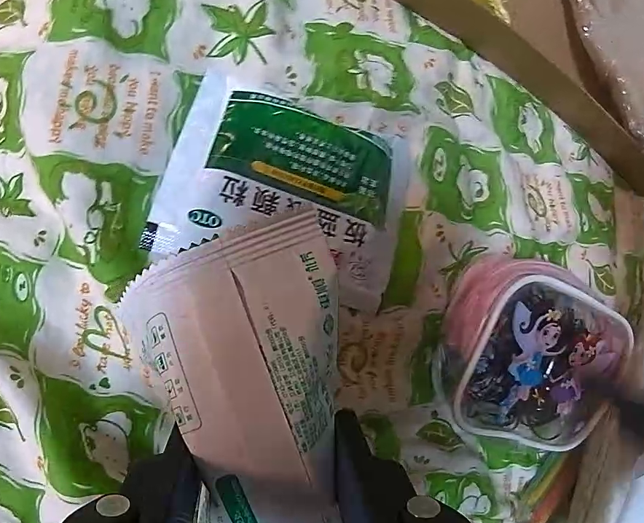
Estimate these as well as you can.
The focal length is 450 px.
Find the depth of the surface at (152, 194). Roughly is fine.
approx. 13 cm

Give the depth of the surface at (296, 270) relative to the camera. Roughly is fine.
approx. 10 cm

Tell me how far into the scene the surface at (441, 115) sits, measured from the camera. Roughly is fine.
approx. 18 cm

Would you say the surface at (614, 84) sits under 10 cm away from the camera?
no

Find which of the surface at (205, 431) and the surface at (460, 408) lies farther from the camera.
the surface at (460, 408)

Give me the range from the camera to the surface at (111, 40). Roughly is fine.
approx. 12 cm

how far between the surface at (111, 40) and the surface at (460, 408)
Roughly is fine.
approx. 17 cm

